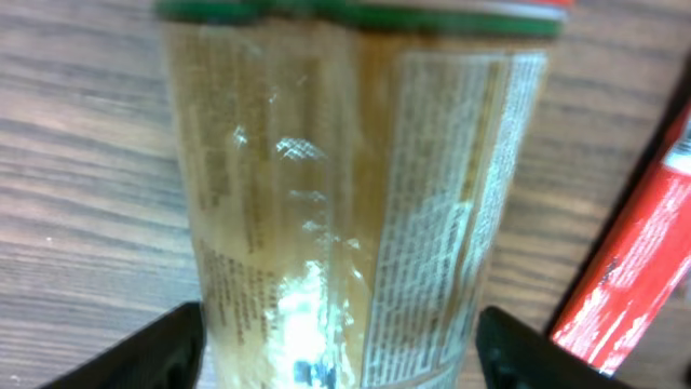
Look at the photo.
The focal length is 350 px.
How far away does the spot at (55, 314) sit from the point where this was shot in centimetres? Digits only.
12.1

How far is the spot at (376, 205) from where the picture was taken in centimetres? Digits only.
6.4

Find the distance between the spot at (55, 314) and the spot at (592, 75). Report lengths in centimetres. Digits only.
18.6

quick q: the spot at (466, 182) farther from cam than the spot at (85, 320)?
No.

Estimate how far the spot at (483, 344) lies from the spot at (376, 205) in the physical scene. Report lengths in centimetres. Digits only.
5.5

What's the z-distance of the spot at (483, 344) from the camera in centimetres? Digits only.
9.1

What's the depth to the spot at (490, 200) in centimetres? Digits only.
7.4

